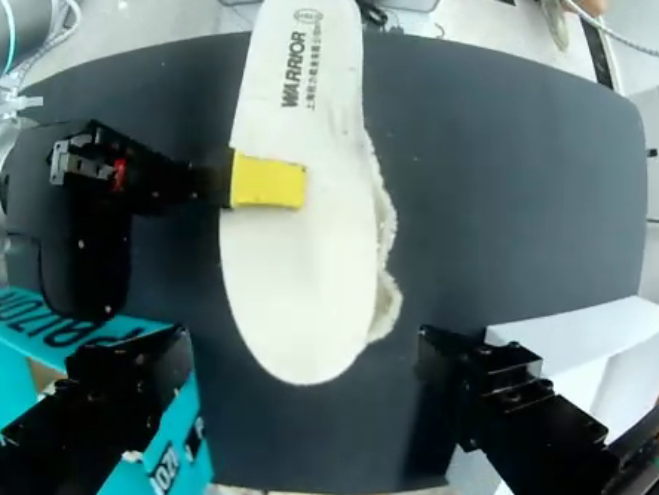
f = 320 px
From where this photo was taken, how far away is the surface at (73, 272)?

Roughly 12.3 centimetres.

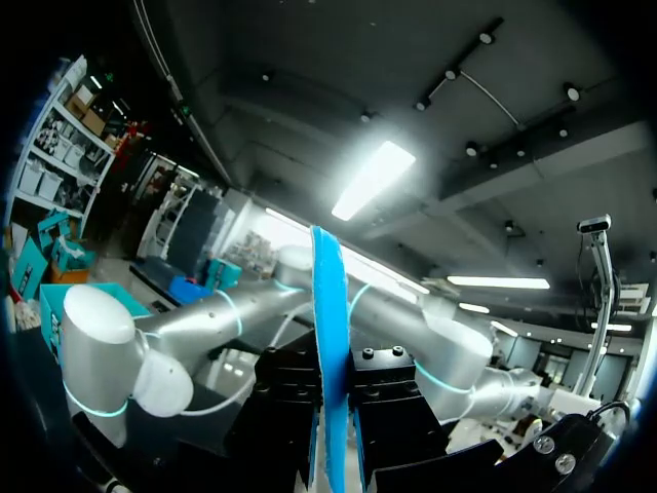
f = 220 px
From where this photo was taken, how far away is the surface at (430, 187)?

Roughly 261.9 centimetres.

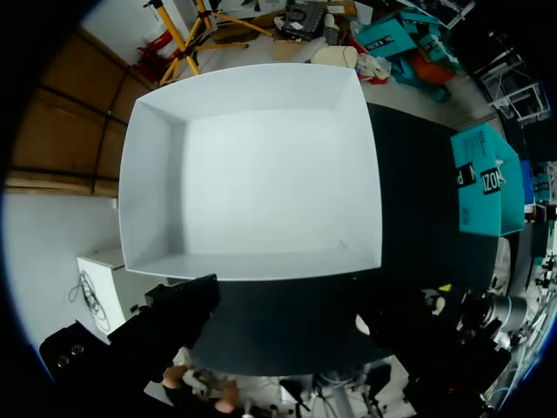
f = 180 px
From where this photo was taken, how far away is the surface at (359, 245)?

Roughly 27.3 centimetres.

